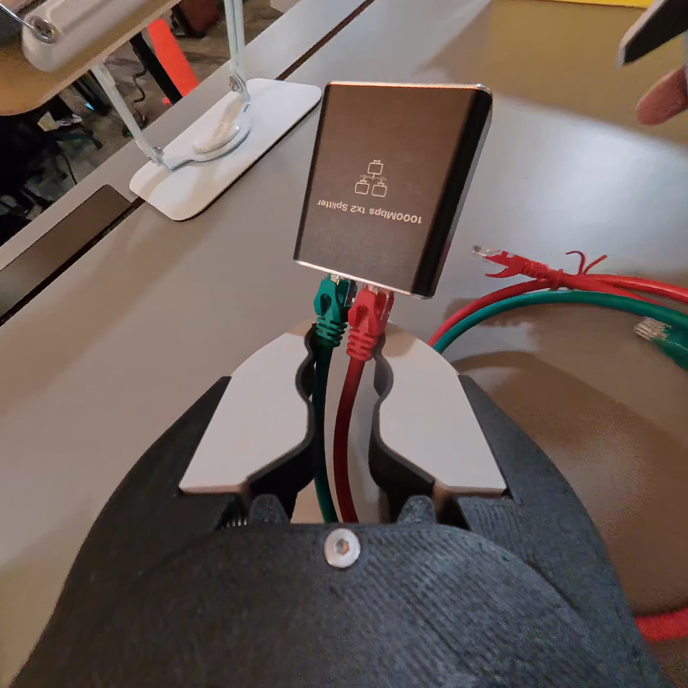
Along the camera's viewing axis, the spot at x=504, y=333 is 16.4 centimetres out.
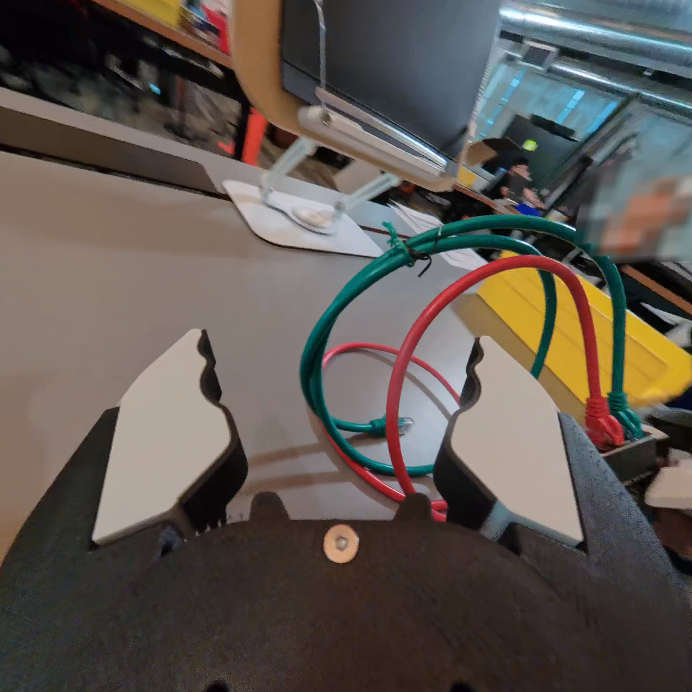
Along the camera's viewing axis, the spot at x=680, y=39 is 336.8 centimetres out.
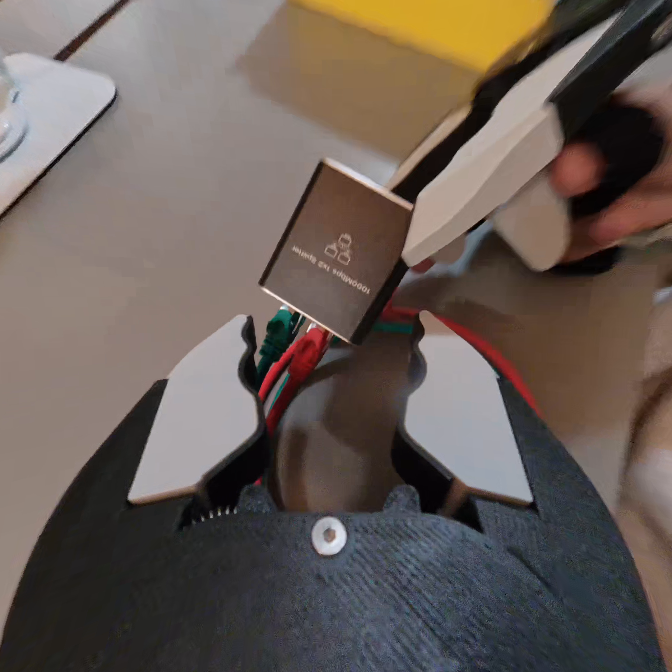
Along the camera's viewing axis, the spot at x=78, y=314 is 20.9 centimetres out.
